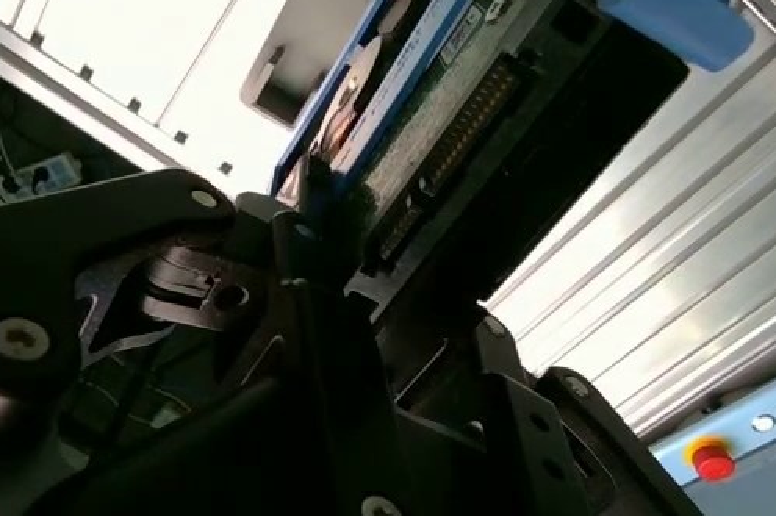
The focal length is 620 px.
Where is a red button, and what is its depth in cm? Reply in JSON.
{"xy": [712, 462], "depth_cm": 50.4}
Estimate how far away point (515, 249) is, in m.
0.12
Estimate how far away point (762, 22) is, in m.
0.38
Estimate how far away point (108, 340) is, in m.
0.10
